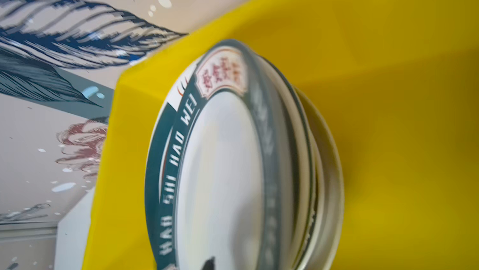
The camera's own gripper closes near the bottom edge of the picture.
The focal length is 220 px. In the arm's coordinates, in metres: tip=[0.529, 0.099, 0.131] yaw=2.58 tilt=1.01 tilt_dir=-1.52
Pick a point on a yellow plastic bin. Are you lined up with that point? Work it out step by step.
Yellow plastic bin: at (426, 10)
Spot straight below the gripper: (243, 267)
Gap right in the picture: about 0.086 m
Gap up in the picture: about 0.120 m
Picture right, in the arm's axes = (cos(yaw), sin(yaw)) = (cos(2.58), sin(2.58)) = (-0.846, 0.533)
Picture up, in the arm's axes = (-sin(yaw), cos(yaw)) = (-0.533, -0.846)
Move = gap right * picture right + gap up * picture up = 0.086 * (-0.846, 0.533) + 0.120 * (-0.533, -0.846) = (-0.137, -0.056) m
Goal = tip + move = (0.529, 0.099) + (-0.137, -0.056) = (0.392, 0.043) m
Distance to move = sqrt((-0.137)^2 + (-0.056)^2) = 0.148 m
Lined up (within 0.02 m)? 0.148 >= 0.02, so no
